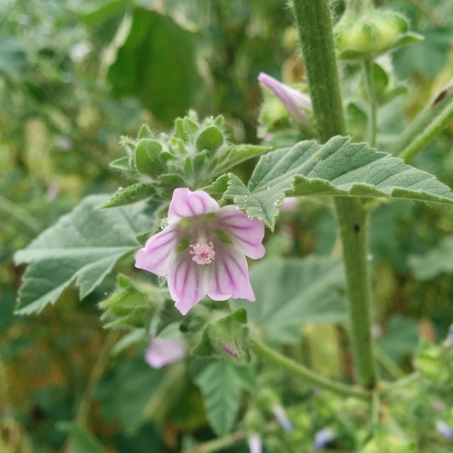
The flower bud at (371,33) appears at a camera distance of 22.4 cm.
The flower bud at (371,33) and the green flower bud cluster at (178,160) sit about 6.9 cm from each other.
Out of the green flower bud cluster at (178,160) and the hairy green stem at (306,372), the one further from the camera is the hairy green stem.
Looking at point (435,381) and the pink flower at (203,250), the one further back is point (435,381).
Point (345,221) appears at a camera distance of 23.4 cm.
